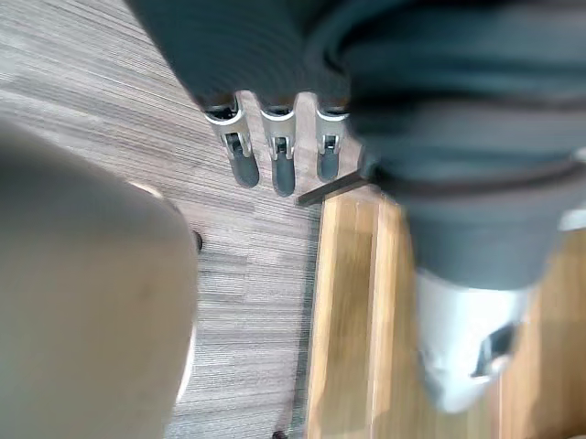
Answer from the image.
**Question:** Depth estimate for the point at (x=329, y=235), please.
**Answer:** 0.577 m

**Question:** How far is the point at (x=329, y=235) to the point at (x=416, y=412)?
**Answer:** 0.324 m

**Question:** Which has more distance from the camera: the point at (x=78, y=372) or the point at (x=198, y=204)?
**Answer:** the point at (x=198, y=204)

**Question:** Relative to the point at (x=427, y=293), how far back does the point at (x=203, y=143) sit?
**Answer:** 0.496 m

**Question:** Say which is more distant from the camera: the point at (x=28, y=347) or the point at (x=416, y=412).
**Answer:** the point at (x=416, y=412)

